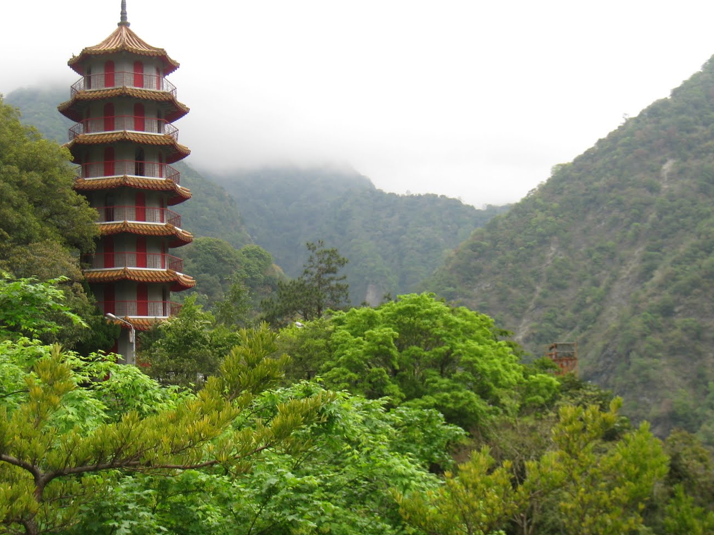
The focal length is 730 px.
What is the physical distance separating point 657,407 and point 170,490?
178 feet

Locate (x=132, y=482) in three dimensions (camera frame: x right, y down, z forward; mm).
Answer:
(-1926, 1851, 6213)

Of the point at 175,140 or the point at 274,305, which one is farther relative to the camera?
the point at 274,305

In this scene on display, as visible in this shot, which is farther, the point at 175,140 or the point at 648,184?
the point at 648,184

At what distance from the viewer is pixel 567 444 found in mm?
4982

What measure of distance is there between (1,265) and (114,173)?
966 centimetres

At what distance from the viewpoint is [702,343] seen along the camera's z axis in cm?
5828

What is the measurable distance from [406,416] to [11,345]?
6.55 metres

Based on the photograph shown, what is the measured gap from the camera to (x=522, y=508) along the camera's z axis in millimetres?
5412

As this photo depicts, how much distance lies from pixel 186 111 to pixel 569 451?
3041 cm

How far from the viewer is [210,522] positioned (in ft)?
21.5

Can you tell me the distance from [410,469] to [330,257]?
38.0 metres

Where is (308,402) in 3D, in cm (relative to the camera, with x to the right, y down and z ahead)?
(-33, 92, 492)

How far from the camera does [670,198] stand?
7423 centimetres

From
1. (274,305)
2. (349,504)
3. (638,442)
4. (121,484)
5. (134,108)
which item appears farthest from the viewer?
(274,305)

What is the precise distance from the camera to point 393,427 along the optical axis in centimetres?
1334

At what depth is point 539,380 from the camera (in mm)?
22619

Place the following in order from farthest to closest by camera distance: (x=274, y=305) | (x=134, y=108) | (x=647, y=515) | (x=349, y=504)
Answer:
(x=274, y=305) → (x=134, y=108) → (x=647, y=515) → (x=349, y=504)

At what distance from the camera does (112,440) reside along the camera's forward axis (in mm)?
4363

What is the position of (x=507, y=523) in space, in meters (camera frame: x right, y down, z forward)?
(1.36, 2.32, 6.52)

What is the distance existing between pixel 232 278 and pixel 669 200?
44617 millimetres

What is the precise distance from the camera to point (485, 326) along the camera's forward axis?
73.4 ft

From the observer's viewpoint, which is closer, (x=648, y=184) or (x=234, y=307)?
(x=234, y=307)
